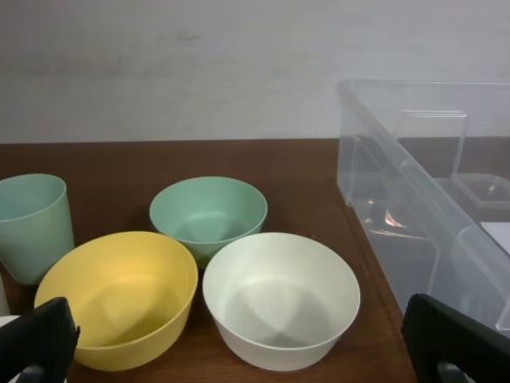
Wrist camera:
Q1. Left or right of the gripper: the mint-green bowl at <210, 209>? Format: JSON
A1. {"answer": "left"}

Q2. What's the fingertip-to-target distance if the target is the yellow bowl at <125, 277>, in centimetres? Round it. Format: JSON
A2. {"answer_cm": 26}

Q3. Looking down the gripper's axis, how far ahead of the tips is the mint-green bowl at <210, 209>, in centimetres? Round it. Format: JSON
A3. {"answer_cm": 29}

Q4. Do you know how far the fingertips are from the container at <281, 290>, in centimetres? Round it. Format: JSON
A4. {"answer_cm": 23}

